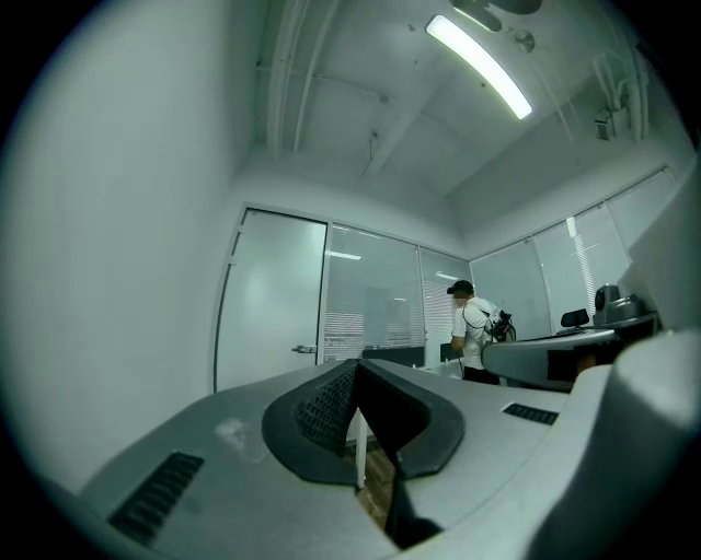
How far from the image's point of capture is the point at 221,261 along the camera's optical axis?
50.33 inches

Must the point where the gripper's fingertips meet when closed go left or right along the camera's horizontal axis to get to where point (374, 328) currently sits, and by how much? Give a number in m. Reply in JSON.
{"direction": "right", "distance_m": 0.212}

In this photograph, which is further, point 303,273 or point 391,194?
point 391,194

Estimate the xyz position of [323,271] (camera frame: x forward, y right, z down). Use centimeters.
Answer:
(163.8, -29.4, -6.8)

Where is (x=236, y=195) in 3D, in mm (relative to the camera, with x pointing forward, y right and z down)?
(1473, -1274, -911)

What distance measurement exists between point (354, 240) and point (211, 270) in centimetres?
148.6

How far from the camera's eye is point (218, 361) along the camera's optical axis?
42.85 inches

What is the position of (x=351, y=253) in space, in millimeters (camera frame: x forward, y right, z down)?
(1819, -22, -282)

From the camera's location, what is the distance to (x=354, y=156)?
227.2 centimetres

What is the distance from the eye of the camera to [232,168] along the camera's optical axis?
139.4 centimetres

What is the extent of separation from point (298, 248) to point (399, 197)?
180.2cm

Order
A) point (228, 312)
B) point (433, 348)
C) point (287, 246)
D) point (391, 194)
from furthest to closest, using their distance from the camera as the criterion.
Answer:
1. point (391, 194)
2. point (433, 348)
3. point (287, 246)
4. point (228, 312)

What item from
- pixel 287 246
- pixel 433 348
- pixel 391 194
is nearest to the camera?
pixel 287 246

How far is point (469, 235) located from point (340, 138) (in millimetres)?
2783

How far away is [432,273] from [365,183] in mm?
1632

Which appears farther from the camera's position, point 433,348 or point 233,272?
point 433,348

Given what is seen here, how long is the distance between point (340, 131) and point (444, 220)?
89.91 inches

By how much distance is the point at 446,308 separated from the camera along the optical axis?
215.7cm

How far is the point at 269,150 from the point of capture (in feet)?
5.772

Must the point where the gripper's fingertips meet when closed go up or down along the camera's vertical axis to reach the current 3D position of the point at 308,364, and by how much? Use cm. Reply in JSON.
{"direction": "down", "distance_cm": 72.7}

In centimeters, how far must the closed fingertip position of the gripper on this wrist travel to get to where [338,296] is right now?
153.6

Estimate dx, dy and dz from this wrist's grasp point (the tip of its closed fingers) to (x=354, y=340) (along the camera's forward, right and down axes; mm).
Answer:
(1464, 5, 562)

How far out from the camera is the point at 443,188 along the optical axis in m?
2.897

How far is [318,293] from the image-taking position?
1.583 meters

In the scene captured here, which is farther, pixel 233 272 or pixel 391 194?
pixel 391 194

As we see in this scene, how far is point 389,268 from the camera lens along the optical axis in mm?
1959

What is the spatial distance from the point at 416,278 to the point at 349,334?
1.144 meters
